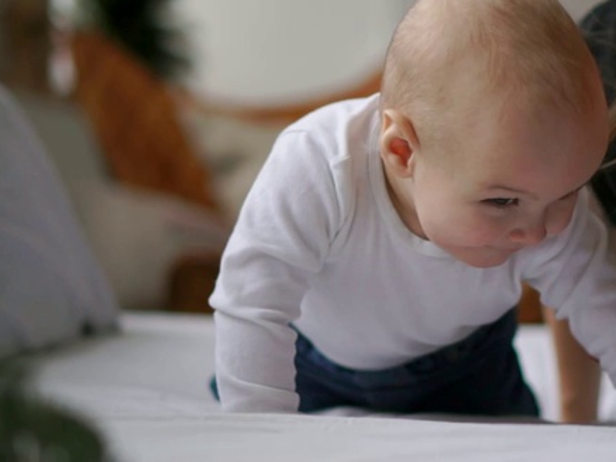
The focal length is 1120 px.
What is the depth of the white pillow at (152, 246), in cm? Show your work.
Edge pixels: (84, 230), (228, 230)
Actual size ~ 29.3 cm
Size in the image = 228 - 84 = 144 px
Depth = focal length * actual size / size in the image = 1120 * 29.3 / 144 = 227.9 cm
